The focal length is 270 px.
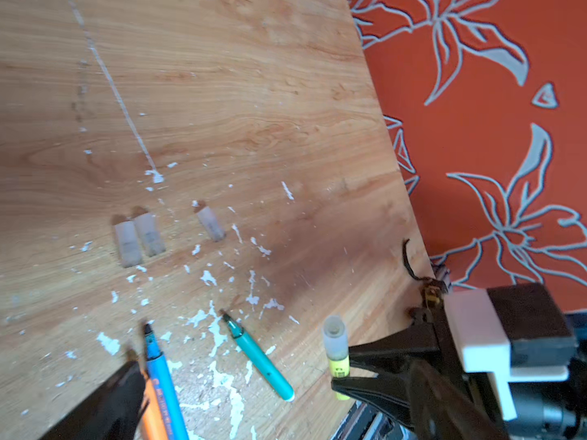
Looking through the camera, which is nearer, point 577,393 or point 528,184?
point 577,393

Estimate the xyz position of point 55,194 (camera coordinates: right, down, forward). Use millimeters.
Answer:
(-186, -18, 200)

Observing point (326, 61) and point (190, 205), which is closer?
point (190, 205)

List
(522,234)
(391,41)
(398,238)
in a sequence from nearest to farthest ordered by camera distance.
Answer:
(398,238)
(522,234)
(391,41)

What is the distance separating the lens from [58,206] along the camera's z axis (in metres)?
0.200

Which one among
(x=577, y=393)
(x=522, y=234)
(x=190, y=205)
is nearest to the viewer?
(x=577, y=393)

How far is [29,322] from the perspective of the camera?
17.8cm

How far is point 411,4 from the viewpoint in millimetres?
625

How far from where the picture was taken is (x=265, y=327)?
0.315 metres

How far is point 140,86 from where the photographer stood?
0.858 feet

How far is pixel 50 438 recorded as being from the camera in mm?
62

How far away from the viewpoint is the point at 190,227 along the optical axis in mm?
273

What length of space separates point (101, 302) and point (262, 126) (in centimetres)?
26.6

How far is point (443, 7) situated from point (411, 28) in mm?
67

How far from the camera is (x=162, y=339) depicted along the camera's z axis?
23.6 centimetres

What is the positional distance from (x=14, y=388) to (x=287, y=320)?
0.804ft

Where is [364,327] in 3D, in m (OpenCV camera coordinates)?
(0.109, 0.159, 0.443)

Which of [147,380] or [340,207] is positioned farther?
[340,207]

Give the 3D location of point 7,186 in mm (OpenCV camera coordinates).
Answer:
(-206, -22, 181)

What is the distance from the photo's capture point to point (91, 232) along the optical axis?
8.35 inches

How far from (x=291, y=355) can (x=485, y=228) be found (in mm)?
559

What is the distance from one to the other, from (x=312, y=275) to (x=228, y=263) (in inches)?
5.30

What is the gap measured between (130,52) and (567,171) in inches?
28.82
